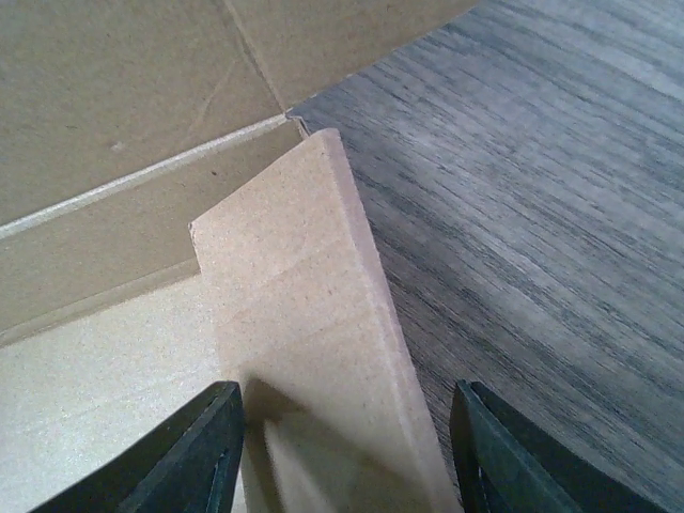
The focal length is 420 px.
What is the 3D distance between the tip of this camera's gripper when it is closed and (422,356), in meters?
0.04

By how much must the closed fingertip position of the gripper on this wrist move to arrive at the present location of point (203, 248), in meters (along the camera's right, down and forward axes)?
(-0.038, -0.037, 0.015)

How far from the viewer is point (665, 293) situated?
11.7 centimetres

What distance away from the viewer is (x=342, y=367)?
79 mm

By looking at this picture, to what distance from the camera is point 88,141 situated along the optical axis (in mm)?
84

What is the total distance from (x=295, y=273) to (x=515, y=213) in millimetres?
80

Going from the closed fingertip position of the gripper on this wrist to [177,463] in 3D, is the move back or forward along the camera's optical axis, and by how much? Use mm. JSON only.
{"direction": "back", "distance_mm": 30}

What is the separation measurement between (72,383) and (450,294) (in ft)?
0.43

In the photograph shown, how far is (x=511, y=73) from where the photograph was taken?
14.5 cm

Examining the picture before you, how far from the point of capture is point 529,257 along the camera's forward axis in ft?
0.42

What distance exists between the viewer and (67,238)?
0.354 feet

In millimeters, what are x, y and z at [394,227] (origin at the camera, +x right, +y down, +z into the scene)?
(18, -10, 138)

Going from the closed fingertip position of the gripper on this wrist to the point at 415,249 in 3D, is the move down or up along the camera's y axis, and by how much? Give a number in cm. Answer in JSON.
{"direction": "up", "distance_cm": 3.7}

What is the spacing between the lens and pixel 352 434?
76 millimetres

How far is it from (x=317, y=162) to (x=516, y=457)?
65mm

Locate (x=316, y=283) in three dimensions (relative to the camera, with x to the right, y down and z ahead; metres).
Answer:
(-0.005, 0.006, 0.085)

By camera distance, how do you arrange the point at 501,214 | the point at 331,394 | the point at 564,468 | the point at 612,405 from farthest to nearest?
the point at 501,214, the point at 612,405, the point at 331,394, the point at 564,468

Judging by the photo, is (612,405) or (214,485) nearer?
(214,485)

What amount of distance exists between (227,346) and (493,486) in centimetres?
6.5

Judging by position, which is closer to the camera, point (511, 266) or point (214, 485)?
point (214, 485)

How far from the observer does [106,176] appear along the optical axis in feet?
0.31

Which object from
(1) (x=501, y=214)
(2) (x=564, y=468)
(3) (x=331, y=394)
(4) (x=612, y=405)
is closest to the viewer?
(2) (x=564, y=468)

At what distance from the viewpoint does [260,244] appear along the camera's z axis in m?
0.10

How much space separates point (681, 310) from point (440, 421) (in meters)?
0.07

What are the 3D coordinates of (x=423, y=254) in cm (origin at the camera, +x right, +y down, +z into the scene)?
(2.7, 0.0, 13.4)

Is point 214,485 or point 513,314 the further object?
point 513,314

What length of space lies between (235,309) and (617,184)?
0.12 metres
